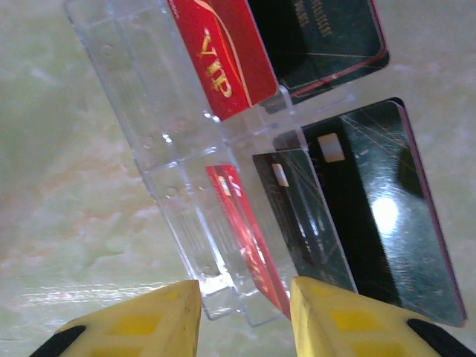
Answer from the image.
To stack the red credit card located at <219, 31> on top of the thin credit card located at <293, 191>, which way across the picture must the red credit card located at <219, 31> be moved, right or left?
Right.
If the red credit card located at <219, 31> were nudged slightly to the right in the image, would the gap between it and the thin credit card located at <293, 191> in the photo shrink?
Yes.
